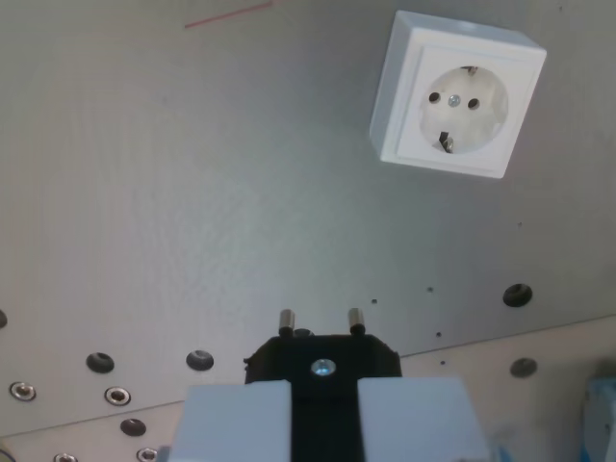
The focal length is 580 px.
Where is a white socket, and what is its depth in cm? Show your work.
Position in the image: (458, 79)
Edges: (442, 169), (471, 23)
Apparent span = √((471 − 442)² + (169 − 23)²) = 149 px
Real span ≈ 7.1 cm
Depth = focal length × real span / apparent span = 580 × 7.1 / 149 = 27.6 cm
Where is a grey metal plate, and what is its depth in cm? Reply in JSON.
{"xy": [197, 188], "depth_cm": 33.6}
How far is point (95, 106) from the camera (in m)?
0.314
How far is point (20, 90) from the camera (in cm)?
31.0
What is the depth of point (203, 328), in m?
0.385
